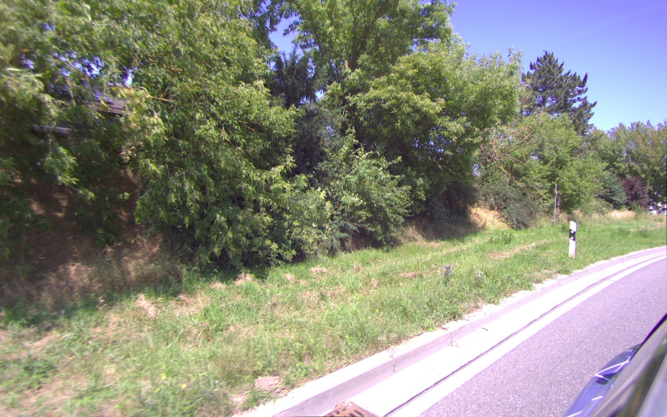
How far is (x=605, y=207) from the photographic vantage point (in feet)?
106

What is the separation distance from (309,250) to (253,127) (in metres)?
2.87

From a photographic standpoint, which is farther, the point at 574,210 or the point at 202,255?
the point at 574,210

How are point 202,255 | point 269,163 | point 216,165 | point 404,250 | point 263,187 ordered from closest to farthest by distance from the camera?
point 216,165 → point 202,255 → point 263,187 → point 269,163 → point 404,250

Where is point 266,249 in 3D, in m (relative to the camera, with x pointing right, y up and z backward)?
(-1.43, -1.00, -7.98)

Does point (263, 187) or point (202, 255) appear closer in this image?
point (202, 255)

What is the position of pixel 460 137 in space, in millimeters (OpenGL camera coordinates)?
(4416, 2165, -11554)

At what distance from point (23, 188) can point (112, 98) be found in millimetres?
4931

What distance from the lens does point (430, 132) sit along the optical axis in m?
11.5

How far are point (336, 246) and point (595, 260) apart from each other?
21.0 ft

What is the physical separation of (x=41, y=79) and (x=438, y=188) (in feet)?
42.3

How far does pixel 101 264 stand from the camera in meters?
5.48

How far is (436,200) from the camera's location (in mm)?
13805

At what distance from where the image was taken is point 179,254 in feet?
22.1

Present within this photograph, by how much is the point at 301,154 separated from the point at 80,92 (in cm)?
612

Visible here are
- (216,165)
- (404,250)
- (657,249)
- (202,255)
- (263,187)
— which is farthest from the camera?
(657,249)

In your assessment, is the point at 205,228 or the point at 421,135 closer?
the point at 205,228

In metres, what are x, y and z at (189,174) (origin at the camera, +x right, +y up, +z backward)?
(-2.75, 0.56, -6.81)

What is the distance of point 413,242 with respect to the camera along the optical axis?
1200 centimetres

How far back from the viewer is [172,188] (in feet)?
17.9

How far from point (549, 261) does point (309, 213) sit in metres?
5.86

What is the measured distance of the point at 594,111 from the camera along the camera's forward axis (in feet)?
99.7

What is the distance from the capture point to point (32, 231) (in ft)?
20.2
